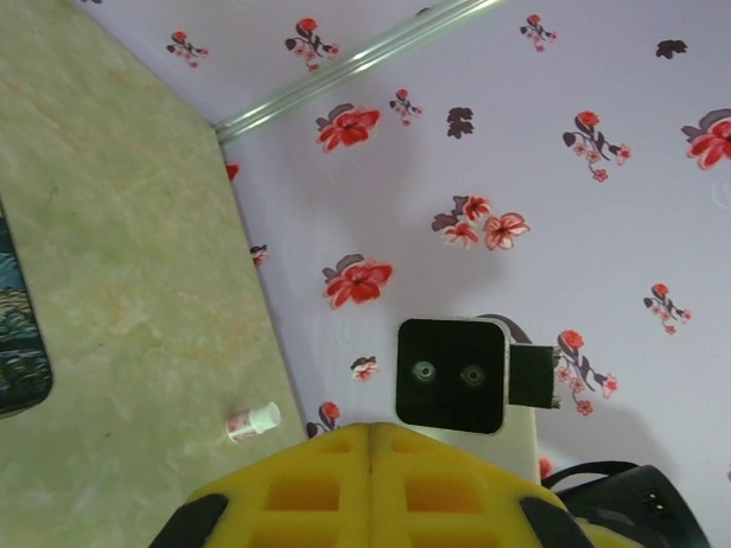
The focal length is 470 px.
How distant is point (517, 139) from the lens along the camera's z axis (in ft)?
2.403

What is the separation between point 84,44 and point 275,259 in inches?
15.63

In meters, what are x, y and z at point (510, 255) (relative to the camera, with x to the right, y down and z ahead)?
(0.219, -0.028, 0.702)

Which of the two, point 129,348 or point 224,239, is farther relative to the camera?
point 224,239

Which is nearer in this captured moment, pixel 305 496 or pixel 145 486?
pixel 305 496

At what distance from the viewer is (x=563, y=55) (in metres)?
0.737

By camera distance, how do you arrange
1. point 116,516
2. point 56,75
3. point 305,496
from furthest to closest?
point 56,75
point 116,516
point 305,496

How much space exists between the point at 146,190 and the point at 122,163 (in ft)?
0.125

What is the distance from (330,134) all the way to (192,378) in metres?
0.508

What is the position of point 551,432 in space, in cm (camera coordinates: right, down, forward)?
(25.7, 21.9, 64.1)

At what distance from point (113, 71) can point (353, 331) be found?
47.9 cm

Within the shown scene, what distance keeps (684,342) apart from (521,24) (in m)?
0.551

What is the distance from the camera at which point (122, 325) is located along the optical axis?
0.402m

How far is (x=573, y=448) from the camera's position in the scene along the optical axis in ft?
2.068

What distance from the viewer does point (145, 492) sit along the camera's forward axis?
1.150 ft

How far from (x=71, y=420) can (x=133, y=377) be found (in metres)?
0.073

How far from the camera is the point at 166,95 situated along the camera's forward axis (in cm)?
68.7

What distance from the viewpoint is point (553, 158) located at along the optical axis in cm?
71.2

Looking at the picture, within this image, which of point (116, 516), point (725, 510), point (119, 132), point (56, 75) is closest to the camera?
point (116, 516)

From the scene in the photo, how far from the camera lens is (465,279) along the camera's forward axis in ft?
2.339

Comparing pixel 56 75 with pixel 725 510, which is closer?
pixel 56 75

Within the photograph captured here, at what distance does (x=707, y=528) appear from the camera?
1.900 ft

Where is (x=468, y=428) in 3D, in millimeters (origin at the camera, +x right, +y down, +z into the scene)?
(36, 55, 164)
